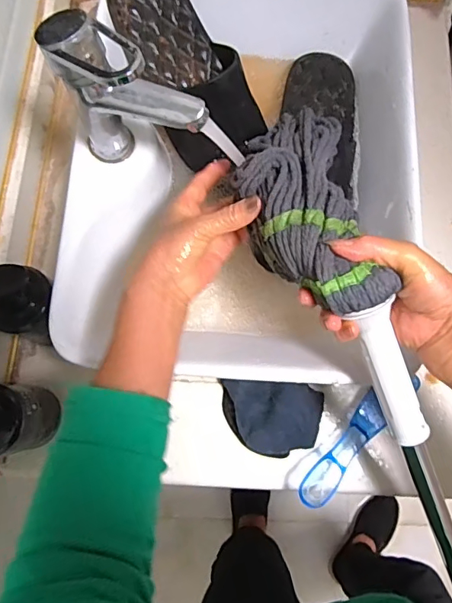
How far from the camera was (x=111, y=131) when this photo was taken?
45.4 centimetres

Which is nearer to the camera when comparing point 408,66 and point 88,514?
point 88,514

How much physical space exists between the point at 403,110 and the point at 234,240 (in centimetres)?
24.4

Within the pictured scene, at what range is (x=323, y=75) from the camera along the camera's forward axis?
58.1 centimetres

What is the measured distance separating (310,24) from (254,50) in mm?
81

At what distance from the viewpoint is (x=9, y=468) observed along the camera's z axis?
573 millimetres

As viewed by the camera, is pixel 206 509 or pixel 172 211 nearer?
pixel 172 211

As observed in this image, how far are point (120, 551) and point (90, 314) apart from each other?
0.757 ft

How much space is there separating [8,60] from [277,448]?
0.55 metres

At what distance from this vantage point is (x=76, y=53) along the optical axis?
0.33 metres

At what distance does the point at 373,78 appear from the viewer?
0.56 meters

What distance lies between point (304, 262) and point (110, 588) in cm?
24.7

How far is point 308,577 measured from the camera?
3.821 ft

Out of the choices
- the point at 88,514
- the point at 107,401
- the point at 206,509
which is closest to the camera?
the point at 88,514

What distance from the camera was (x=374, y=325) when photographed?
37.4cm

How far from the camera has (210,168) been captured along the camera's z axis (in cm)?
47.9

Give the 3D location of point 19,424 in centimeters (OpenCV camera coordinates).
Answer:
(-20.0, 11.7, 46.5)

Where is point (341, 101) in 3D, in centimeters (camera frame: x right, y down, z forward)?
(14.5, -25.3, 57.7)

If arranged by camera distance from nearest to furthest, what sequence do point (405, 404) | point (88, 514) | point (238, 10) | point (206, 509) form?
1. point (88, 514)
2. point (405, 404)
3. point (238, 10)
4. point (206, 509)

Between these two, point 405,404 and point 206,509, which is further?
point 206,509

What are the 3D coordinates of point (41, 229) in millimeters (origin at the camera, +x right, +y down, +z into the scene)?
(-243, -97, 615)

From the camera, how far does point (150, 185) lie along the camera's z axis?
0.51m

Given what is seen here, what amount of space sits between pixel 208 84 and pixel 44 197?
27.2 centimetres
